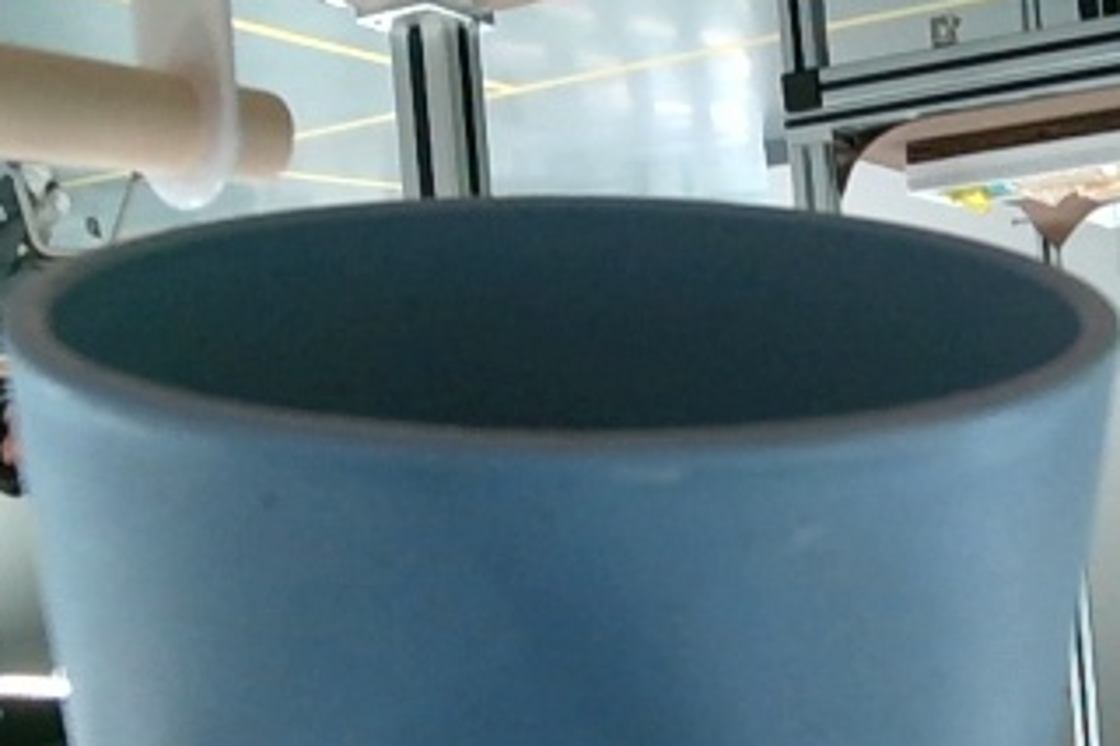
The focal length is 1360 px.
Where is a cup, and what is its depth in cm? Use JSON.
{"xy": [561, 590], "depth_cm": 7.1}
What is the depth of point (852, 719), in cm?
7.9
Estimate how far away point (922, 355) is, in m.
0.120
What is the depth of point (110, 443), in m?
0.075
